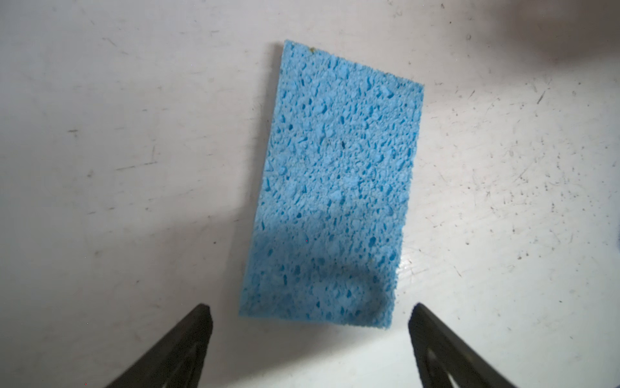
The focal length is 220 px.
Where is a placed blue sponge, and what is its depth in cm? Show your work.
Location: (324, 260)
Opposite edges: (262, 177), (407, 201)
Apparent span = √((407 - 262)² + (201 - 177)²) = 147 px
Actual span ≈ 7.4 cm
Depth = focal length × actual span / apparent span = 220 × 7.4 / 147 = 11.1 cm
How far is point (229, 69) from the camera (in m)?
0.108
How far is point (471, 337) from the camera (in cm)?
13.5
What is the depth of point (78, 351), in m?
0.095
